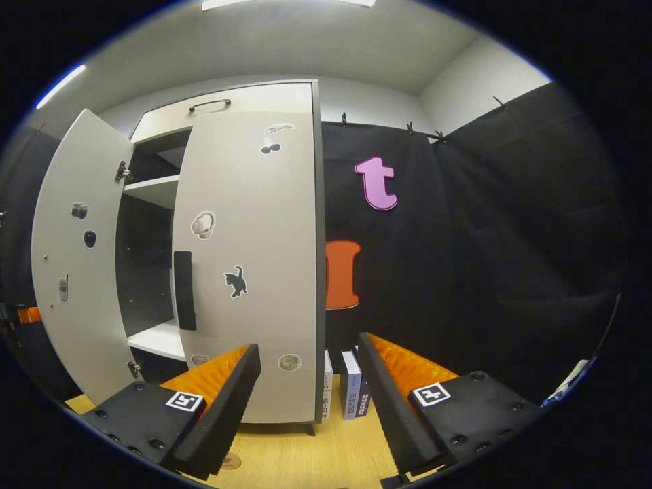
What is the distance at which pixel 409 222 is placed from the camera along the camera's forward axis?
0.956 meters

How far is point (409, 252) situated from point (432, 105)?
5.447 ft

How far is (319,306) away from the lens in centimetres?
38.5

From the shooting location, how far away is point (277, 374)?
1.186 ft

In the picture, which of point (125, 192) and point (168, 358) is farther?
point (168, 358)

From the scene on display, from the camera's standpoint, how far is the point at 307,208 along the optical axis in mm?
398

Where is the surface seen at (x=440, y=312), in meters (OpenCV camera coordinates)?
(0.570, 0.365, 0.912)

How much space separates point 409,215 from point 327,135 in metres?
0.596

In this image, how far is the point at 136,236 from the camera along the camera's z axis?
0.447 metres

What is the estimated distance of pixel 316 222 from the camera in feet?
1.304

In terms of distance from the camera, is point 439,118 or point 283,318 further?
point 439,118

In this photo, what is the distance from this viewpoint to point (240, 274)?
37.0cm

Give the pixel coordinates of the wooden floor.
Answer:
[308, 462]

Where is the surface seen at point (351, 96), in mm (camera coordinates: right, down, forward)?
(246, -1336, 1349)

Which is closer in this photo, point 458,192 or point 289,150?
point 289,150

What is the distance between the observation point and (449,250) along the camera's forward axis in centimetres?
95.3

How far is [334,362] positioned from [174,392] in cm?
95.1

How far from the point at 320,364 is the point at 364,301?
54.4 cm
